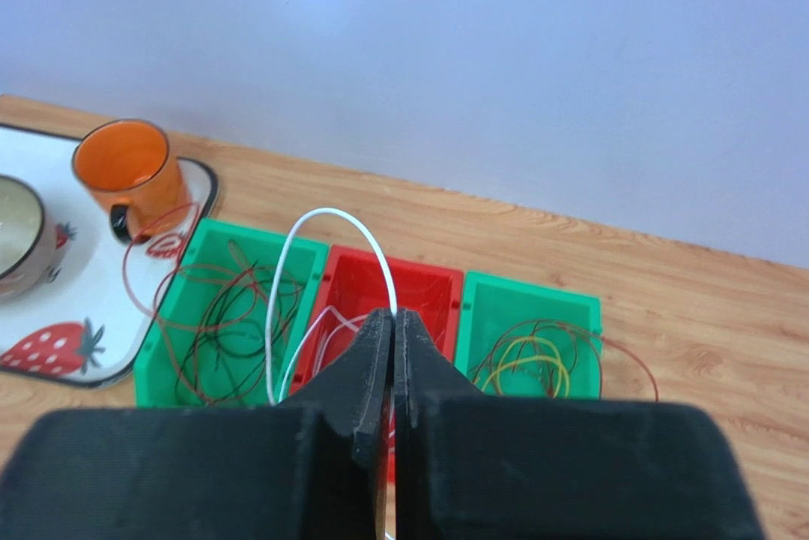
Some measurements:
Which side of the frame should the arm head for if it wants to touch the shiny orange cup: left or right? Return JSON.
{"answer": "left"}
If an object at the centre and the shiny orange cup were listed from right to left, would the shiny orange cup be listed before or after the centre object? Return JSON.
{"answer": "after"}
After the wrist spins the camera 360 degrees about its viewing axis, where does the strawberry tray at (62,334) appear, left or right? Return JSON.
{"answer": "left"}
